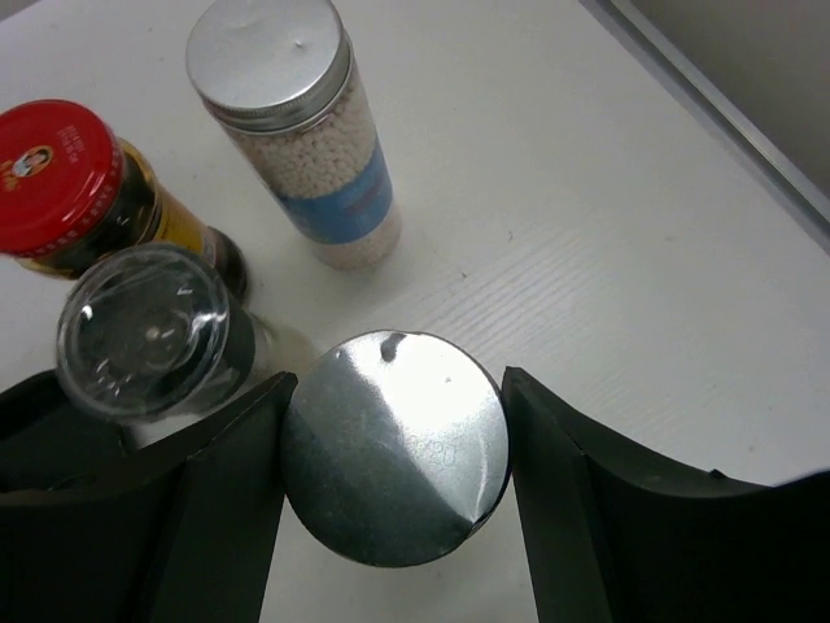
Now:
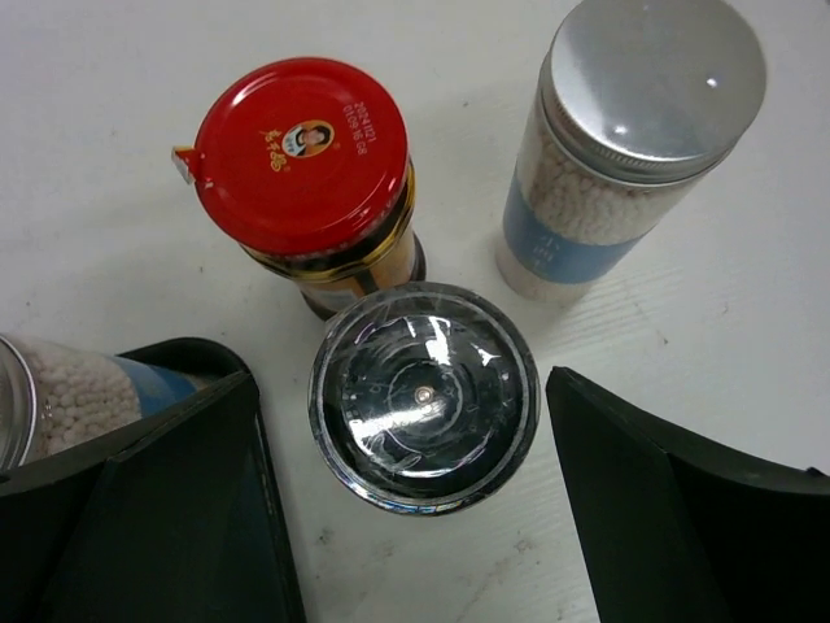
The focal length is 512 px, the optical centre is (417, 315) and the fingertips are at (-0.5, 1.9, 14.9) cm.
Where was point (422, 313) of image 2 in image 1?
[133, 269]
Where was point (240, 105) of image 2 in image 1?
out of view
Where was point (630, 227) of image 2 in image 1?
[354, 149]
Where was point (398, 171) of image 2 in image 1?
[105, 168]
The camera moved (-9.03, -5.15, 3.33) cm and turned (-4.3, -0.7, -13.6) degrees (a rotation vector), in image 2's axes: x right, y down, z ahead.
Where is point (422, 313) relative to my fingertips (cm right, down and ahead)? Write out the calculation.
In image 1: (133, 269)
Lens distortion: small
With the camera's turn undone = (133, 269) rotated by (4.3, 0.7, 13.6) degrees = (160, 165)
Disparity in x = 160 - 422 = -262 px
Pixels from centre = 160 - 417 = -257 px
Depth = (focal length * move right - pixels from centre * move ahead) / disparity = (512 * (-9.03) - (-257) * 3.33) / (-262) = (-4623.36 - (-855.81)) / (-262) = -3767.55 / (-262) = 14.4 cm
Right of the camera = (x - centre x) * depth / focal length = (422 - 417) * 14.4 / 512 = 0.1 cm
Down from the camera = (y - centre y) * depth / focal length = (313 - 315) * 14.4 / 512 = -0.1 cm
Offset = (right, down, depth) - fingertips = (0.1, -0.1, 14.4) - (-0.5, 1.9, 14.9) = (0.6, -2.0, -0.5) cm
Is that point where the fingertips would close? maybe
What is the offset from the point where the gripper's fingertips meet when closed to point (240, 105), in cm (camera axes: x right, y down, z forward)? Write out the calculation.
In image 1: out of view, so can't triangulate
Depth by eye: about 15.5 cm
Right of the camera = (x - centre x) * depth / focal length = (240 - 417) * 15.5 / 512 = -5.4 cm
Down from the camera = (y - centre y) * depth / focal length = (105 - 315) * 15.5 / 512 = -6.4 cm
Offset = (right, down, depth) - fingertips = (-5.4, -6.4, 15.5) - (-0.5, 1.9, 14.9) = (-4.9, -8.3, 0.6) cm
Is that point where the fingertips would close? no
